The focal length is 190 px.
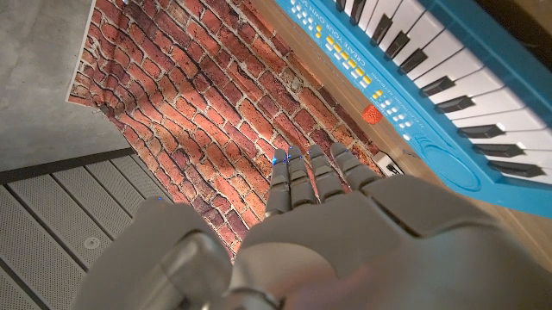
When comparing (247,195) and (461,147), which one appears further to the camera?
(247,195)

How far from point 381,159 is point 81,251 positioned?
1.659 m

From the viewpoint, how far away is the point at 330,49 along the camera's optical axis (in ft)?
0.835

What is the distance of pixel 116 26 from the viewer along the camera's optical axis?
0.869m

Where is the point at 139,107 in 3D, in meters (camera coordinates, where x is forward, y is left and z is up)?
(0.942, 0.651, 0.238)

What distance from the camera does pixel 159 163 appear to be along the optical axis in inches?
37.49

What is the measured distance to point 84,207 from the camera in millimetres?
1279

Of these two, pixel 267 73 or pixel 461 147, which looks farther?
pixel 267 73

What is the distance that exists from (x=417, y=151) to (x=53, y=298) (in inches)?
62.24

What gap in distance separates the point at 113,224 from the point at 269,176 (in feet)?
4.105

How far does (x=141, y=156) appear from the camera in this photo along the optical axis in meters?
0.992

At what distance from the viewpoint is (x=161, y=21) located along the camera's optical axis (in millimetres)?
877

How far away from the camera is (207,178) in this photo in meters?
0.871

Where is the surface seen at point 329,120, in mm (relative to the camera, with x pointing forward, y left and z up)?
(767, -232, 146)

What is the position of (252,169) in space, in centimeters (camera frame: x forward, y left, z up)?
(85.9, 8.8, -3.8)

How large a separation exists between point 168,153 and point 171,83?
310 mm

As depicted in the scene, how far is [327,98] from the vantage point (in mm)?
764

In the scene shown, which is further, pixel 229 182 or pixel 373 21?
pixel 229 182

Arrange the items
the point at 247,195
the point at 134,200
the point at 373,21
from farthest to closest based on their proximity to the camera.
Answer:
the point at 134,200 → the point at 247,195 → the point at 373,21

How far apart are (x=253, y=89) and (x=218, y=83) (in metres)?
0.156

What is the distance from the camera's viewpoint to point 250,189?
86.0 centimetres

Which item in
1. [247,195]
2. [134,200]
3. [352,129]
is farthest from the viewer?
[134,200]

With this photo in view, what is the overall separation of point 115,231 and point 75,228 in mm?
202
